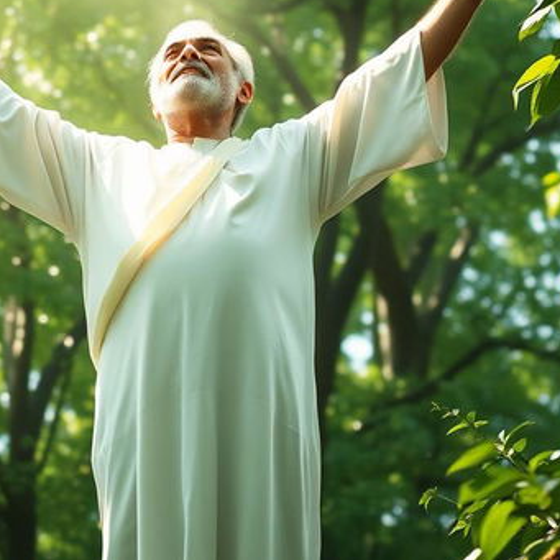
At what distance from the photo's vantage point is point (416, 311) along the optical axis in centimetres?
1459

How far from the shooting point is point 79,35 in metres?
12.5

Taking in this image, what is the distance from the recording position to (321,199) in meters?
3.54

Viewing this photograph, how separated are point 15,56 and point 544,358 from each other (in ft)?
20.5

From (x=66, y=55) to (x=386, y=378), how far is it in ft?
14.2

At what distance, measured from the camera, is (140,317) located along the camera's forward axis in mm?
3232

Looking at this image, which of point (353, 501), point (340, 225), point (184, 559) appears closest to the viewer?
point (184, 559)

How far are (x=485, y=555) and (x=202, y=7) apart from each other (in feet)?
36.6

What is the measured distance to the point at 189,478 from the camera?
307cm

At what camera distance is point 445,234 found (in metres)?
13.9

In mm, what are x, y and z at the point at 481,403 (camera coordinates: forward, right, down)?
(13509, 1881, 1148)

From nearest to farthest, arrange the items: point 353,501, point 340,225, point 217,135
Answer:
1. point 217,135
2. point 353,501
3. point 340,225

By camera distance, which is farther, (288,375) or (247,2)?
(247,2)

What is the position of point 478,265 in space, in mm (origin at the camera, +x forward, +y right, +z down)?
(16176, 2223, -168)

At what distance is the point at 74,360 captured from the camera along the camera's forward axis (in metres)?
13.2

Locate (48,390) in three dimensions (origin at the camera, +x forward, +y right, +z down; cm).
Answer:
(1271, -208, 99)

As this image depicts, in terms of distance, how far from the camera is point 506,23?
1352 cm

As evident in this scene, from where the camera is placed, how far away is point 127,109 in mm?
12634

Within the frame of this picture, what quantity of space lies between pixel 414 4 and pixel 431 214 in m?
2.02

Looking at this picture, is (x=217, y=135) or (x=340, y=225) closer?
(x=217, y=135)

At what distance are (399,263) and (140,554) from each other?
11.2 metres

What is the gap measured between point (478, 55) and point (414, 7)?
843mm
